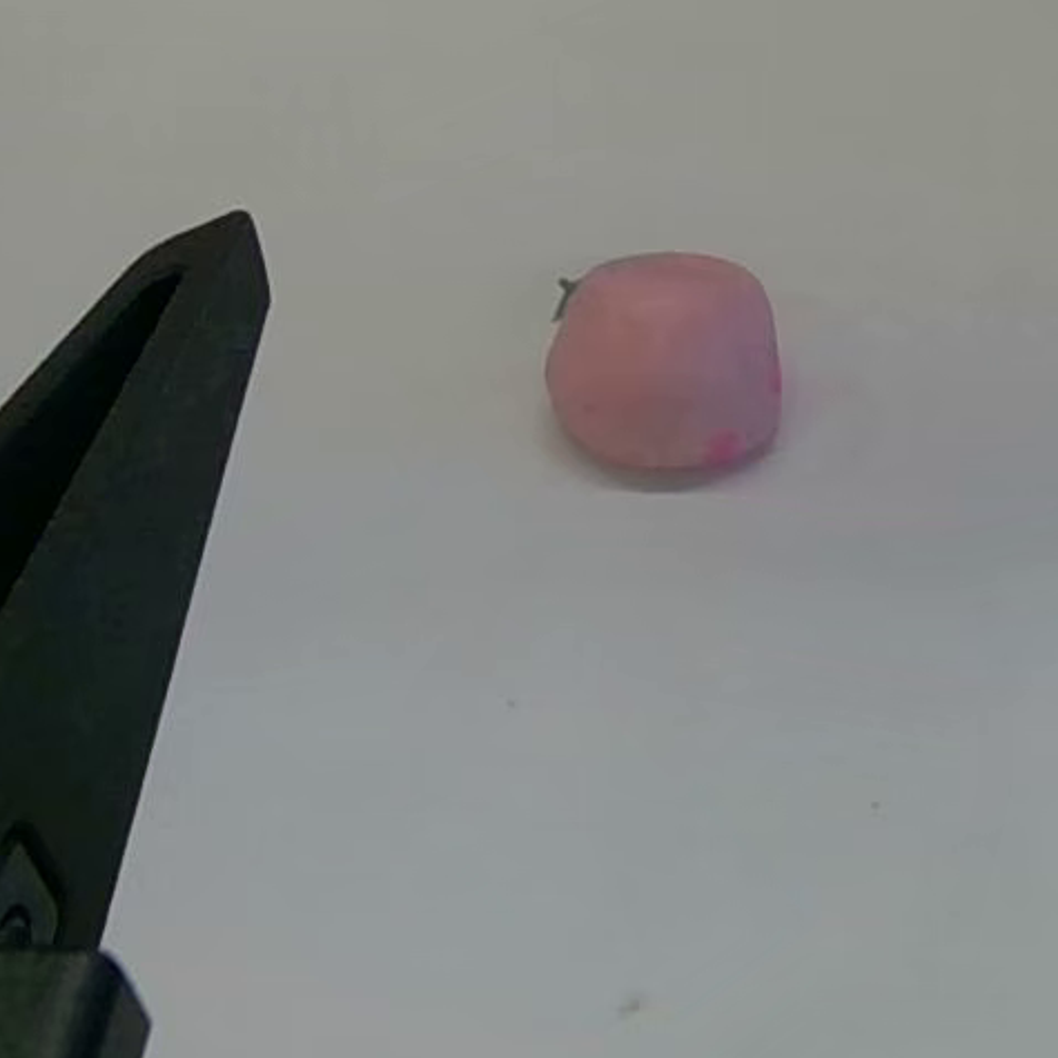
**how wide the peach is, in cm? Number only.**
6.5

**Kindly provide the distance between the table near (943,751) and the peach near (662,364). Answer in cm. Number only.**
12.0

